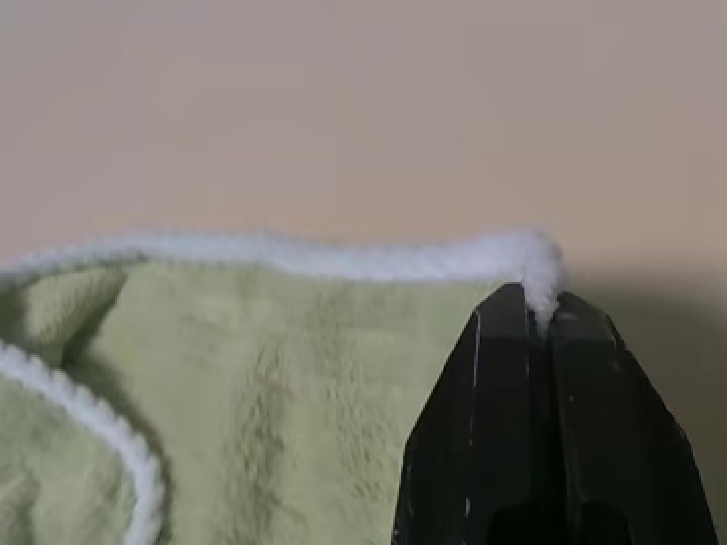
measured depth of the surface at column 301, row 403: 0.186 m
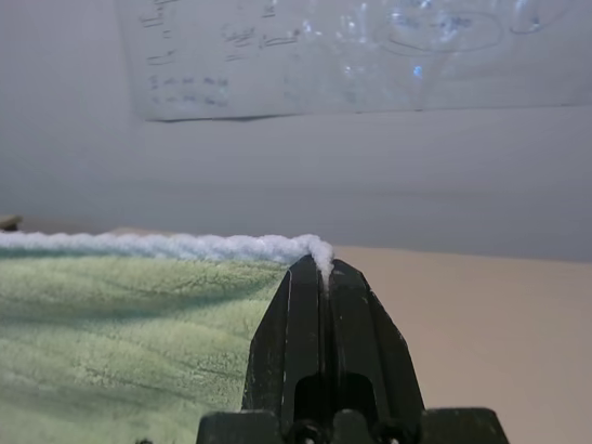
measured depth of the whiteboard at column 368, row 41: 1.167 m
